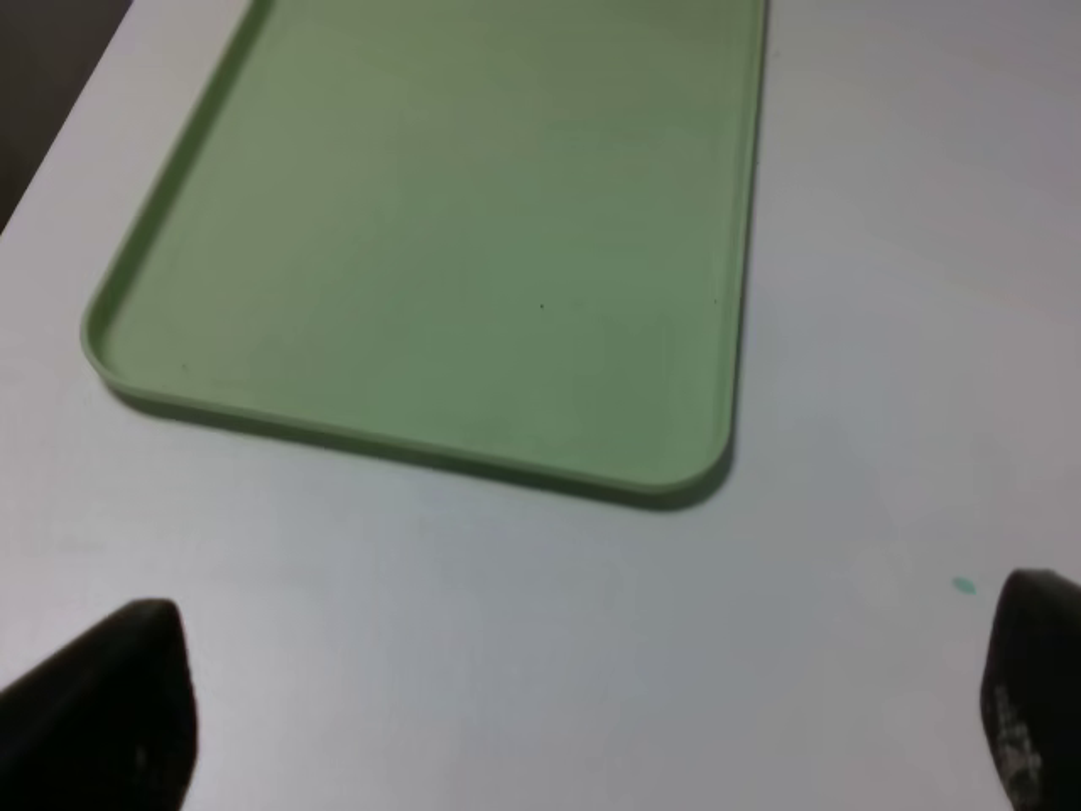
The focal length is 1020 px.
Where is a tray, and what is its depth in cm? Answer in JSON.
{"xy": [456, 218], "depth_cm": 46.4}
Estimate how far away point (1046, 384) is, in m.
0.437
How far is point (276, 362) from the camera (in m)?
0.415
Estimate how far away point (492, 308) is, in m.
0.436
